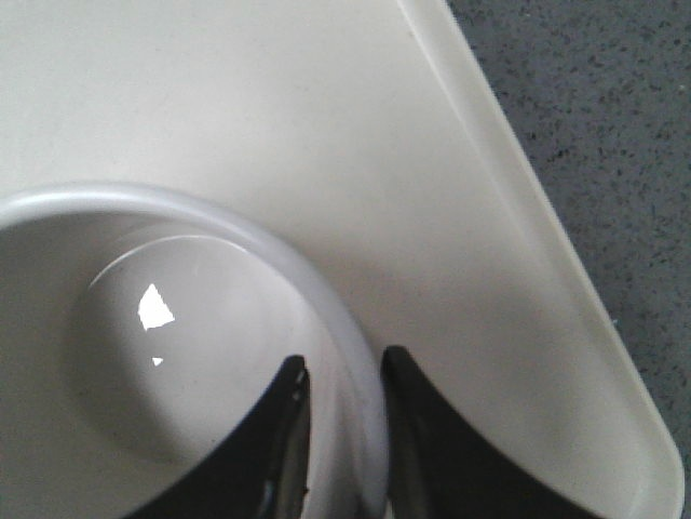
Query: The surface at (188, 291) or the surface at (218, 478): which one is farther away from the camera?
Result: The surface at (188, 291)
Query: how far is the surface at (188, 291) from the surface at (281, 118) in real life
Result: 6.3 cm
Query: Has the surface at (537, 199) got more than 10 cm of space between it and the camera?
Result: Yes
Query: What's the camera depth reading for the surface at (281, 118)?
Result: 17.5 cm
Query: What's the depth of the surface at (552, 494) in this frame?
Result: 6.4 cm
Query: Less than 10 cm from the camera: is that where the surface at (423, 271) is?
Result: No
